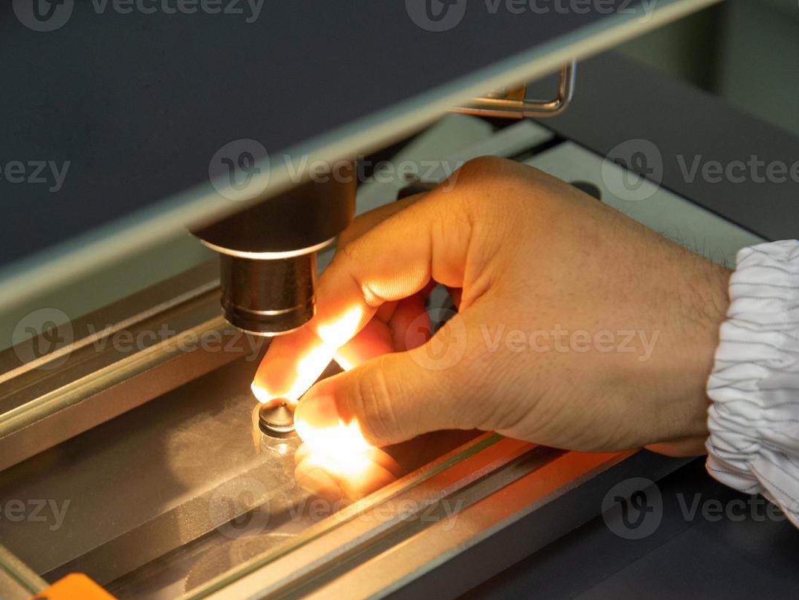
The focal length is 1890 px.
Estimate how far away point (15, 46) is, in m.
0.482
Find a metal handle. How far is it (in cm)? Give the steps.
Location: (521, 103)
Edges: (450, 111), (573, 88)
Apparent size = sqrt((573 - 450)^2 + (111 - 88)^2) = 125 px
Actual size: about 5.0 cm
Distance from the camera = focal length * actual size / apparent size = 1890 * 5.0 / 125 = 75.6 cm
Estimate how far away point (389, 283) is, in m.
0.776
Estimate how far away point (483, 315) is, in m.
0.723
